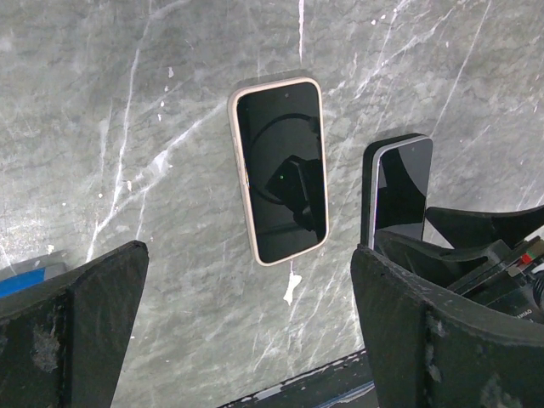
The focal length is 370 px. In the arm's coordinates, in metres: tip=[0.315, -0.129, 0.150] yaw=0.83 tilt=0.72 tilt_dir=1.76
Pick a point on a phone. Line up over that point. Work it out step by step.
Phone: pixel (274, 110)
Where the gripper would land: (166, 174)
Offset right in the picture ≈ 0.081 m
Offset up in the picture ≈ 0.043 m
Picture right, in the arm's axes = (cos(yaw), sin(yaw)) = (cos(0.83), sin(0.83)) = (0.675, 0.738)
Picture up, in the arm's axes = (-sin(yaw), cos(yaw)) = (-0.738, 0.675)
Move = offset right × picture right + offset up × picture up = 0.081 × (0.675, 0.738) + 0.043 × (-0.738, 0.675) = (0.023, 0.089) m
New position = tip + move = (0.315, -0.129) + (0.023, 0.089) = (0.338, -0.040) m
Distance to move = √(0.023² + 0.089²) = 0.092 m
Lined up to begin with (within 0.02 m)? 0.092 ≥ 0.02, so no
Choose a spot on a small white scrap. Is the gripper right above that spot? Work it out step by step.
Small white scrap: pixel (294, 278)
Where the gripper would land: (166, 174)
Offset right in the picture ≈ 0.116 m
Offset up in the picture ≈ -0.118 m
Picture right, in the arm's axes = (cos(yaw), sin(yaw)) = (cos(0.83), sin(0.83)) = (0.675, 0.738)
Picture up, in the arm's axes = (-sin(yaw), cos(yaw)) = (-0.738, 0.675)
Move = offset right × picture right + offset up × picture up = 0.116 × (0.675, 0.738) + (-0.118) × (-0.738, 0.675) = (0.165, 0.006) m
New position = tip + move = (0.315, -0.129) + (0.165, 0.006) = (0.480, -0.123) m
Distance to move = √(0.165² + 0.006²) = 0.165 m
Lined up (within 0.02 m)? 0.165 ≥ 0.02, so no
